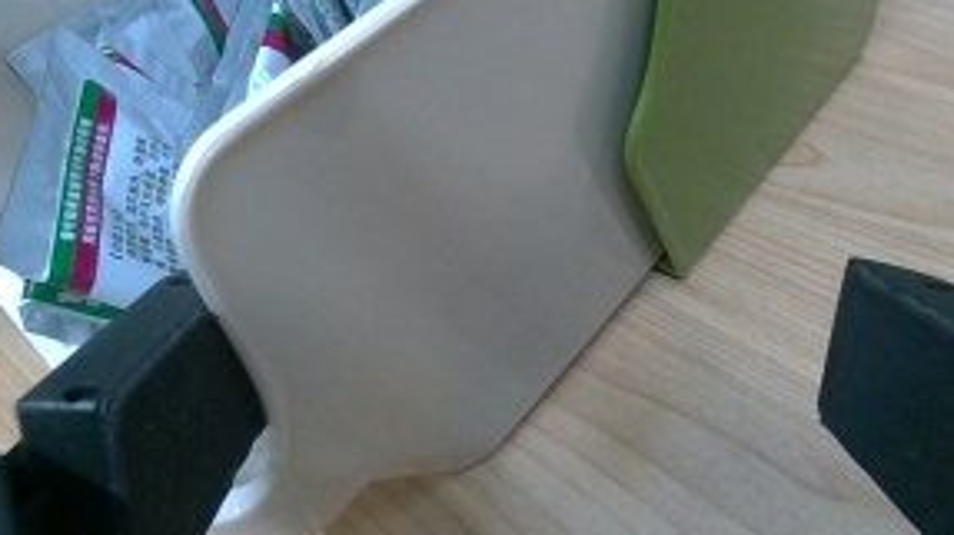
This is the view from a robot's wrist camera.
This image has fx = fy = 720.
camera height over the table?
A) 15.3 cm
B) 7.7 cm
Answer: A
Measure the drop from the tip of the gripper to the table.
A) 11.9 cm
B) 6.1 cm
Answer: B
